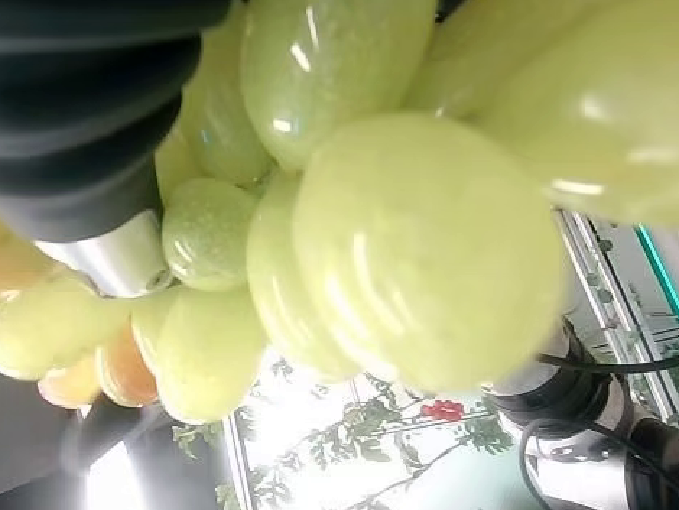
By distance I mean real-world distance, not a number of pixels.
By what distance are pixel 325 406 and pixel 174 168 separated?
1066 millimetres

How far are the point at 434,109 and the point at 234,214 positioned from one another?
0.125ft

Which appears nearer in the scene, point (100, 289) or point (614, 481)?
point (100, 289)

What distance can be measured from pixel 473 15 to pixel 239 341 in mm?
71

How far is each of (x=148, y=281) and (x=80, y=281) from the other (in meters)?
0.016

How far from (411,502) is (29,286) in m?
1.150

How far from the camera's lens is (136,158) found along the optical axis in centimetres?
6.1

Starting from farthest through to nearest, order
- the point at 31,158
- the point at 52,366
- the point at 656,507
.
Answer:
the point at 656,507
the point at 52,366
the point at 31,158

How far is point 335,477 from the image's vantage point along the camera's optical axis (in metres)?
1.048

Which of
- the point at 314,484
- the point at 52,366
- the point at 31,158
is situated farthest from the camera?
the point at 314,484

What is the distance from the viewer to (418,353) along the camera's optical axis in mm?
56

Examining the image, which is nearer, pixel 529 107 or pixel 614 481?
pixel 529 107

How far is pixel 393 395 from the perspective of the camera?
44.30 inches

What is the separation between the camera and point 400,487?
42.51 inches

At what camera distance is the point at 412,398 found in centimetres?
113.7

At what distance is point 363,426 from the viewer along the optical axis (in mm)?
1090

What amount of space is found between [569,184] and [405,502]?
1171mm

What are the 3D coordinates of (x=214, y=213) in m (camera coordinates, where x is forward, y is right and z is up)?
(0.080, -0.022, 0.007)

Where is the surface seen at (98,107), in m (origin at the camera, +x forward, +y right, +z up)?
(0.050, -0.028, 0.017)

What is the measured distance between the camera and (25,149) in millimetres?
50

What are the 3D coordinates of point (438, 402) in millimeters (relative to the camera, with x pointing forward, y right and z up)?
(1150, 235, -357)

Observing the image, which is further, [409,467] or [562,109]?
[409,467]

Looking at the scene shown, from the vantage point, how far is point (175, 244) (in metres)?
0.079
